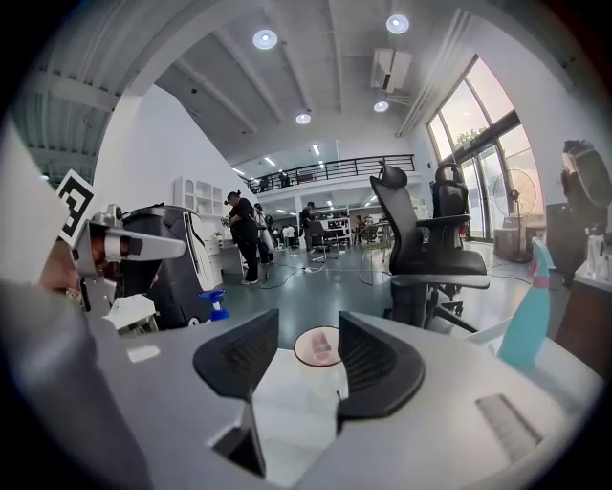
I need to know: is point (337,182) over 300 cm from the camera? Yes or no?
yes
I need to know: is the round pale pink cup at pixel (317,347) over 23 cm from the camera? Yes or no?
no
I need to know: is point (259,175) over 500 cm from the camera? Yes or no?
yes
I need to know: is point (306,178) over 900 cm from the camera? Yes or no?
no
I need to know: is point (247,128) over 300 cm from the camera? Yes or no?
yes
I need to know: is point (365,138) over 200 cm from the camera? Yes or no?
yes
